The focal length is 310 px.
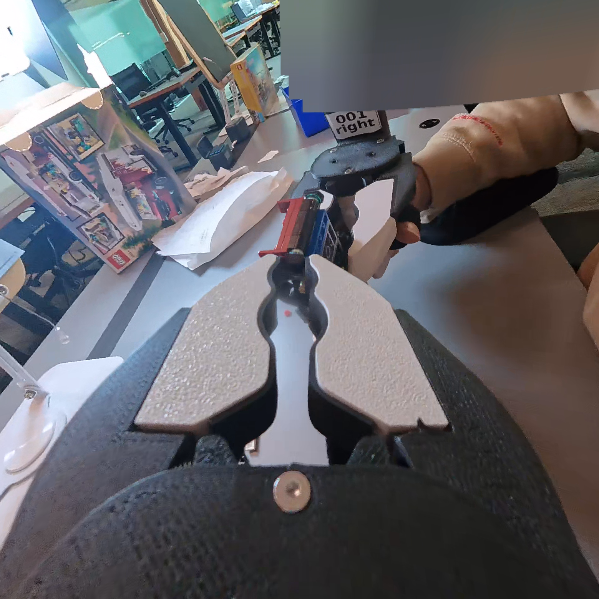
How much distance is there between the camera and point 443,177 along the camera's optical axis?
301 mm

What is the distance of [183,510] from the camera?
5.0 centimetres

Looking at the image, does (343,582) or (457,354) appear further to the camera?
(457,354)

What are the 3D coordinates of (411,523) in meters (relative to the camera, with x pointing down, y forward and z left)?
(0.033, 0.049, -0.017)

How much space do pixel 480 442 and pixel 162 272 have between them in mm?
572

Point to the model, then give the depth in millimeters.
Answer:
(304, 226), 149 millimeters

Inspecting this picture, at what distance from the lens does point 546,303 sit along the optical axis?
277 millimetres

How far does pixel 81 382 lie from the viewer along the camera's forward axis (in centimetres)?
42.9

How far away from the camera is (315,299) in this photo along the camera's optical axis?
10.0 cm

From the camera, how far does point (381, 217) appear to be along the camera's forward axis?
198mm

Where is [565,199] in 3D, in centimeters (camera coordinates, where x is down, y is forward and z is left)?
(-41.9, 126.3, -108.8)

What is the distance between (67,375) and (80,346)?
57 mm

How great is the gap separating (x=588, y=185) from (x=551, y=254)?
1419 millimetres

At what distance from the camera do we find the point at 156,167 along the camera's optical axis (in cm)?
58.6

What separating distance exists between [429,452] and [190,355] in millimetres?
58

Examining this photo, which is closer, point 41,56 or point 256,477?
point 256,477

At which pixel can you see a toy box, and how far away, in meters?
[85, 174], 0.513 meters

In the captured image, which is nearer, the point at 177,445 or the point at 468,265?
the point at 177,445

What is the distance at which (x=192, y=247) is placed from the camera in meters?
0.508
